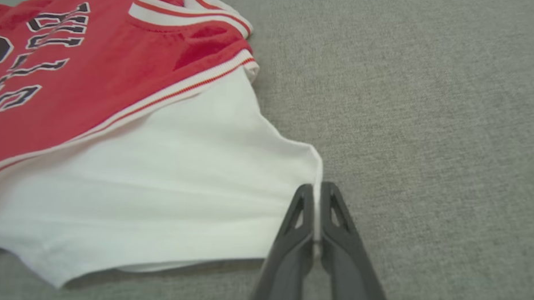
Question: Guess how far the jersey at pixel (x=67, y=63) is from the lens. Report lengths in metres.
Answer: 0.185 metres.

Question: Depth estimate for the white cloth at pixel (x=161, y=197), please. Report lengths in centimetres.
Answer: 12.1 centimetres.

